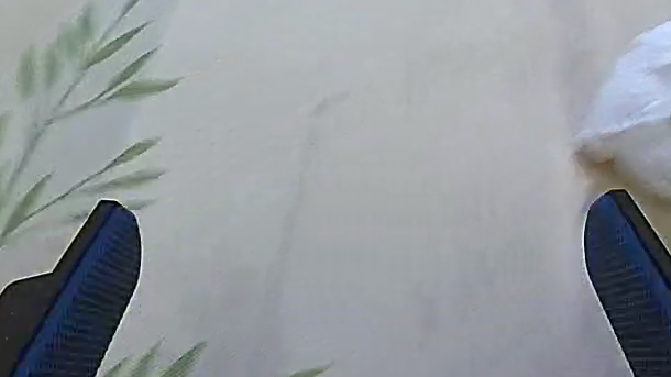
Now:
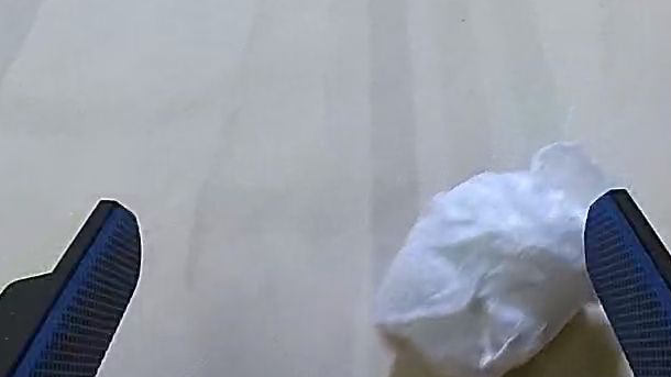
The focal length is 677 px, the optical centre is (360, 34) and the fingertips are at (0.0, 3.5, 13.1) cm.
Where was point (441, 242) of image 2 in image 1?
[652, 63]
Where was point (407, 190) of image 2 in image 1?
[588, 53]
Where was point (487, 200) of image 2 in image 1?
out of view
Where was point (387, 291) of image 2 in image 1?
[599, 113]
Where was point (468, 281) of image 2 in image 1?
out of view
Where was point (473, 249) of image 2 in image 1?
out of view
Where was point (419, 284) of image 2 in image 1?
[630, 99]
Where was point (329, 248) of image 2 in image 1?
[530, 97]
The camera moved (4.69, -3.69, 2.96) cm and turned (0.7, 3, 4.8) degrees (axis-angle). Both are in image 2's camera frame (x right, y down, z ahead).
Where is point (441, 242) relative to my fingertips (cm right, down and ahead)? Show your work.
Match in image 1: (652, 63)
Lens distortion: large, but it mostly cancels out here
With the camera's turn undone = (652, 63) rotated by (-0.7, -3, -4.8) degrees = (613, 48)
Disparity in y = 48 - 242 = -194 px
Pixels from centre = 48 - 34 = 14 px
Depth = (focal length * move down - pixels from centre * move ahead) / disparity = (677 * (-3.69) - 14 * 2.96) / (-194) = (-2498.13 - 41.44) / (-194) = -2539.57 / (-194) = 13.1 cm
Right of the camera ~ 1.6 cm
Down from the camera ~ 4.2 cm
From the fingertips = (right, down, depth) - fingertips = (1.6, 4.2, 13.1) - (0.0, 3.5, 13.1) = (1.6, 0.7, 0.0) cm
Between the fingers? yes
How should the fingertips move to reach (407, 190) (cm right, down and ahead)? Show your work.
Match in image 1: (588, 53)
Lens distortion: small
With the camera's turn undone = (588, 53) rotated by (-0.7, -3, -4.8) degrees = (550, 44)
Disparity in y = 44 - 190 = -146 px
Pixels from centre = 44 - 34 = 10 px
Depth = (focal length * move down - pixels from centre * move ahead) / disparity = (677 * (-3.69) - 10 * 2.96) / (-146) = (-2498.13 - 29.6) / (-146) = -2527.73 / (-146) = 17.3 cm
Right of the camera = (x - centre x) * depth / focal length = (407 - 360) * 17.3 / 677 = 1.2 cm
Down from the camera = (y - centre y) * depth / focal length = (190 - 34) * 17.3 / 677 = 4.0 cm
From the fingertips = (right, down, depth) - fingertips = (1.2, 4.0, 17.3) - (0.0, 3.5, 13.1) = (1.2, 0.5, 4.2) cm
Between the fingers? no
